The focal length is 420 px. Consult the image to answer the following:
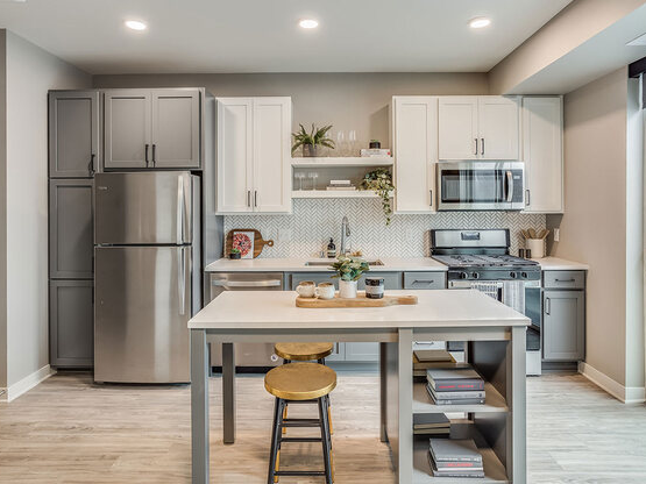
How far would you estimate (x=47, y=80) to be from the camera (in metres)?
3.60

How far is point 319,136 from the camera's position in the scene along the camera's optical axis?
3928 mm

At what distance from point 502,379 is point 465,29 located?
257cm

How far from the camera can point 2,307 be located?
3153 millimetres

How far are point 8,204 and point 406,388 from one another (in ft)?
10.3

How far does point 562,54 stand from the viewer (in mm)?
2917

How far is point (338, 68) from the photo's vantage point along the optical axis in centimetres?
404

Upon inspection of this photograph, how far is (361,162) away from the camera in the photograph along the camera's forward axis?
3895 millimetres

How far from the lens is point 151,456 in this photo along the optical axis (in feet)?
7.91

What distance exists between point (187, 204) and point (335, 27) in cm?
176

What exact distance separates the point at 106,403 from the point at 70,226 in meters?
1.50

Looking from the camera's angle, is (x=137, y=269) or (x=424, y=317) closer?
(x=424, y=317)

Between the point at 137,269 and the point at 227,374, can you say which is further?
the point at 137,269

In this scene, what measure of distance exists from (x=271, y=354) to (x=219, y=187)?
156 cm

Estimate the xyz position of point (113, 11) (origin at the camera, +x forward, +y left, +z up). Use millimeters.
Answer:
(2895, 1430, 1577)

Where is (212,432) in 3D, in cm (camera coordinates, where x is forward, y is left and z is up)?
(270, 70, -121)

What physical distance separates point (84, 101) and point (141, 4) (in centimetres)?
120

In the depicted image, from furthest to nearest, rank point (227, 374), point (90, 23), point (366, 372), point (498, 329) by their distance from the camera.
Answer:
point (366, 372) > point (90, 23) > point (227, 374) > point (498, 329)

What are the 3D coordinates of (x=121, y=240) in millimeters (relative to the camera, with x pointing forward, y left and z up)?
(3364, 1597, 14)

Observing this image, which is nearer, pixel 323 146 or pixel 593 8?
pixel 593 8

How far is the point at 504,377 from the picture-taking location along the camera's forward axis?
6.55 feet

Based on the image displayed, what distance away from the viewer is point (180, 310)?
134 inches

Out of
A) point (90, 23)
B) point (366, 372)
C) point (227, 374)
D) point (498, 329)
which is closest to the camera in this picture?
point (498, 329)
